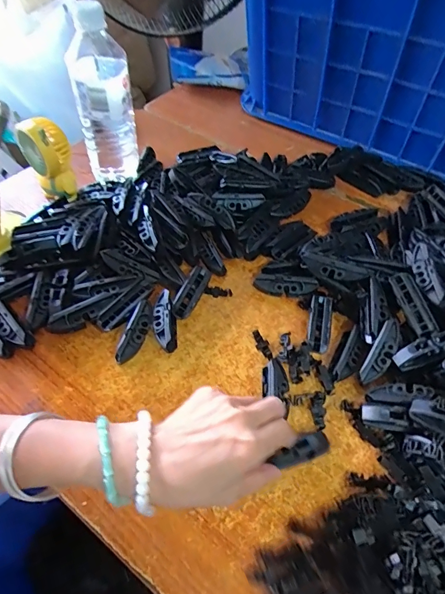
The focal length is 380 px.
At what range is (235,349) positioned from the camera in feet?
1.316

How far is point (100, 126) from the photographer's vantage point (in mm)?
487

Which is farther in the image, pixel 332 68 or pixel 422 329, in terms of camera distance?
pixel 332 68

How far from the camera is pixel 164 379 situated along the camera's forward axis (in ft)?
1.229

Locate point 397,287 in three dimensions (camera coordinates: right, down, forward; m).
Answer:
(0.180, -0.010, 0.400)

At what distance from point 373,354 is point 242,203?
243 mm

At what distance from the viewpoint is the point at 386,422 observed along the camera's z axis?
1.113ft

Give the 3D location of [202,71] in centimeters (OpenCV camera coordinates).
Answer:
(-3.8, -42.6, 71.9)

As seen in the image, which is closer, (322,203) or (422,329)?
(422,329)

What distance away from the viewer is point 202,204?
1.550 ft

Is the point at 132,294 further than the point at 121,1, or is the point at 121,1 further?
the point at 121,1

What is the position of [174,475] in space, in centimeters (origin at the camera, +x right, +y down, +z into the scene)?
(-3.2, 11.7, 25.2)

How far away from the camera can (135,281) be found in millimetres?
423

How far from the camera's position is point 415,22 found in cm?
45.2

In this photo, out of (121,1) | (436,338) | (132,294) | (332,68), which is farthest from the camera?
(121,1)

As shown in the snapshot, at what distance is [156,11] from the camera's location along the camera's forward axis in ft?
2.254

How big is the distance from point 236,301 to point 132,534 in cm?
24.4

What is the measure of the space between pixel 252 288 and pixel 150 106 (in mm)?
474

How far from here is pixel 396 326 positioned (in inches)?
15.23

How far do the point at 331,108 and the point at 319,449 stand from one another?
519 mm

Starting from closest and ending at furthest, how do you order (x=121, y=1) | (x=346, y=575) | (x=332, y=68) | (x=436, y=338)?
(x=346, y=575), (x=436, y=338), (x=332, y=68), (x=121, y=1)

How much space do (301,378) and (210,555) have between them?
168 millimetres

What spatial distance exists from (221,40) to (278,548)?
0.908 meters
